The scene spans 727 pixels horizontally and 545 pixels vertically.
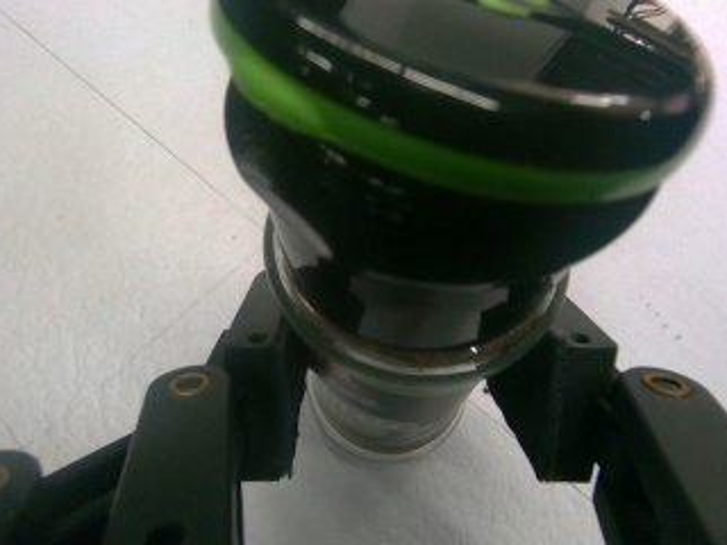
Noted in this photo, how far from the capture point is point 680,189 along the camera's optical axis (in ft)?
0.570

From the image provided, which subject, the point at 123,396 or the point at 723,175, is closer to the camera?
the point at 123,396

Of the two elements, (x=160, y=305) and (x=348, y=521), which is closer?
(x=348, y=521)

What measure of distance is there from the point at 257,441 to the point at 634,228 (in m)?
0.146

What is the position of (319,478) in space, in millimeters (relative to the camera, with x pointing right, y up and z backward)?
(-12, -53, -127)

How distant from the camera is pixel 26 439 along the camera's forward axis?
0.131 m

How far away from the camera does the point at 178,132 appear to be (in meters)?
0.185

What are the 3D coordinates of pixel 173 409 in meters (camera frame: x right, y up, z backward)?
(-0.024, -0.017, -0.062)

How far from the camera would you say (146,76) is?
0.657ft

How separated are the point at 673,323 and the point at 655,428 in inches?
4.14

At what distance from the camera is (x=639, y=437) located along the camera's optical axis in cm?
6.2

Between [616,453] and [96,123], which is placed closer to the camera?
[616,453]

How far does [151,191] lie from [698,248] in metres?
0.185

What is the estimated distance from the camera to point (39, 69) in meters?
0.203

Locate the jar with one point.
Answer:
(439,205)

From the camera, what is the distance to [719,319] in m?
0.150

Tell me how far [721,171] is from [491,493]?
0.142 metres

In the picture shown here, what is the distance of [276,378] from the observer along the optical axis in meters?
0.072
